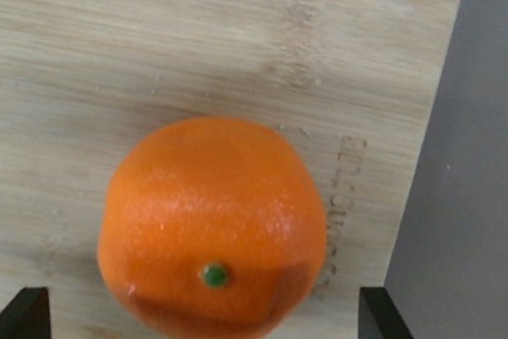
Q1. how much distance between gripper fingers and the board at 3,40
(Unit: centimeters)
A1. 11.7 centimeters.

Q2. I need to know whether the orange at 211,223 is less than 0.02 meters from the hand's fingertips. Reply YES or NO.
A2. NO

